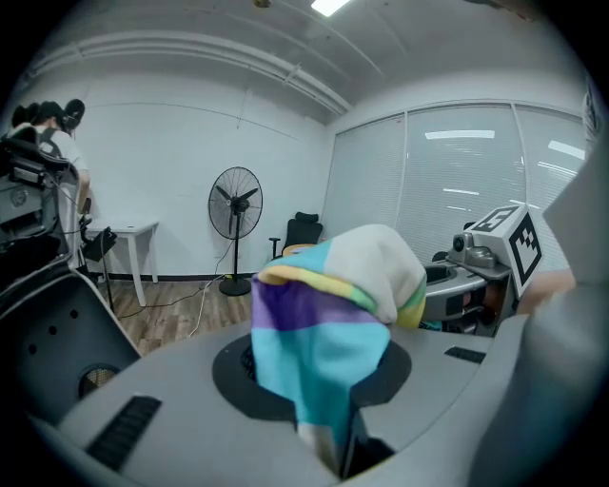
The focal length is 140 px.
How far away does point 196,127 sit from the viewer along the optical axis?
1.142 meters

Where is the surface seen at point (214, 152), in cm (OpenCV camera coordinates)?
(-105.7, -103.6, 135.3)

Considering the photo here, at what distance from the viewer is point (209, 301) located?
130.9cm

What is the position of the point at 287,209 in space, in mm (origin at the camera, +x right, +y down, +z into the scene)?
(-255, -461, 2050)

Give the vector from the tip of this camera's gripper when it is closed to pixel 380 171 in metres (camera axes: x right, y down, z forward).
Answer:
(0.799, -0.808, 1.253)

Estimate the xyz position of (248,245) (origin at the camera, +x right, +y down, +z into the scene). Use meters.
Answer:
(-0.764, 0.061, 1.865)

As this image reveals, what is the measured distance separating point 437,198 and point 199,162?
7.852ft

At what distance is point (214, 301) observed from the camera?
1.322 metres

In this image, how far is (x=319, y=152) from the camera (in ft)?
6.835

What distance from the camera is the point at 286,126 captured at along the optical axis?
1724mm

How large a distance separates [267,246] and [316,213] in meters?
0.891

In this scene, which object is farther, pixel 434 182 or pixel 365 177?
pixel 365 177

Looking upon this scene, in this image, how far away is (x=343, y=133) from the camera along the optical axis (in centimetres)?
178.2

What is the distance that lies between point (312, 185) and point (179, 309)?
232.7 cm

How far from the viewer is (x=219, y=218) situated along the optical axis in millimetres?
1472

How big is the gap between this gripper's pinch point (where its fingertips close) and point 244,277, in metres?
2.045

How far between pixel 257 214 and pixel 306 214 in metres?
0.759

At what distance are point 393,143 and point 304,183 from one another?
130.2 cm

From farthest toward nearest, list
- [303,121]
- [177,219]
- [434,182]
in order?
[303,121]
[177,219]
[434,182]

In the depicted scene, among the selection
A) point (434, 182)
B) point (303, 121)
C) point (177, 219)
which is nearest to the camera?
point (434, 182)

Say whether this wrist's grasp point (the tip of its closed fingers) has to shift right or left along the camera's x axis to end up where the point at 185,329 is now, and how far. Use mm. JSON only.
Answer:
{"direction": "left", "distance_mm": 1009}

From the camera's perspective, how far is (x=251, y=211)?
1.628m

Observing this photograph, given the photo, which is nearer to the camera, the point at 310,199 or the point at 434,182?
the point at 434,182

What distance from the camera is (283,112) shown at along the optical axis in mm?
1633

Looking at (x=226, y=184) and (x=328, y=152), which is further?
(x=328, y=152)

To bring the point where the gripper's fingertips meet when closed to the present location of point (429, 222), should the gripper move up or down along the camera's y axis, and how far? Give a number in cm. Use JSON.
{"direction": "up", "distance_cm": 21.6}

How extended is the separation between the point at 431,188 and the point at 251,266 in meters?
2.246
